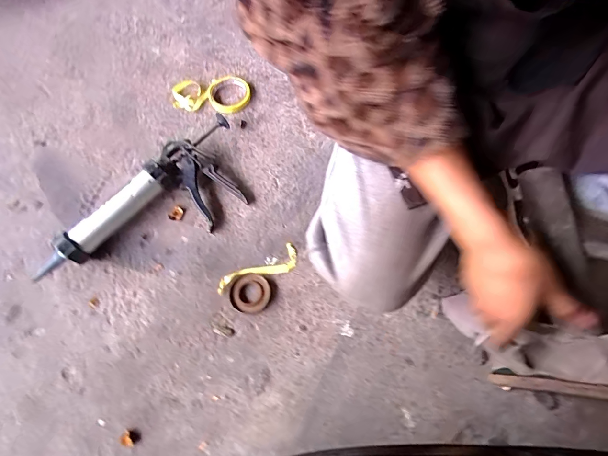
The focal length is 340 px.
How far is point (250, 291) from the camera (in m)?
0.63
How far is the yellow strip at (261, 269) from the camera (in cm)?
65.4
